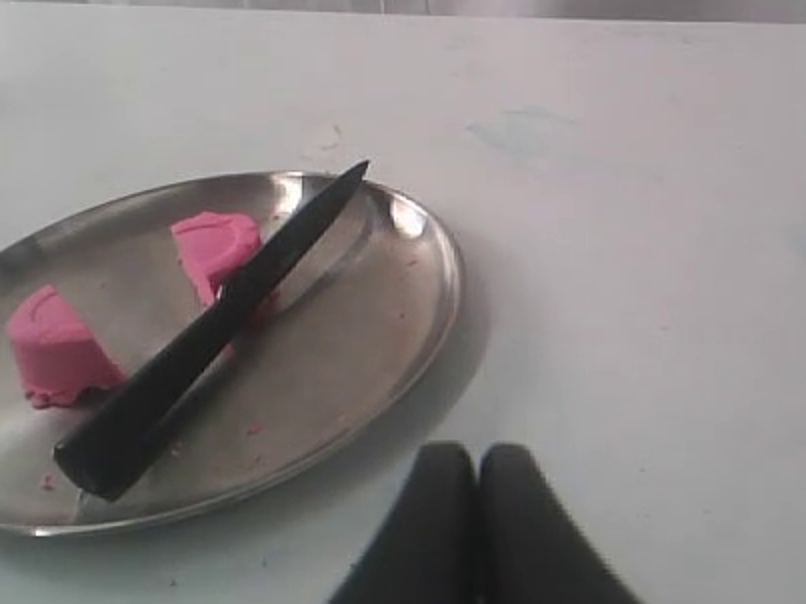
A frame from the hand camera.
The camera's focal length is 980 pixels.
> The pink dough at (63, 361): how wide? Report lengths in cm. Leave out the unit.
3.4
